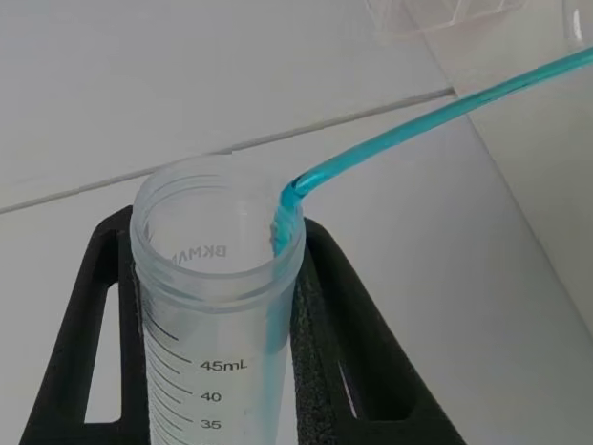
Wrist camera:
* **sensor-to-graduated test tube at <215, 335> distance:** 0.111 m.
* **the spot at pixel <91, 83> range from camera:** 0.456 m.
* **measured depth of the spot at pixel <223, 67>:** 0.464 m.
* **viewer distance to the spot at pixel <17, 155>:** 0.424 m.
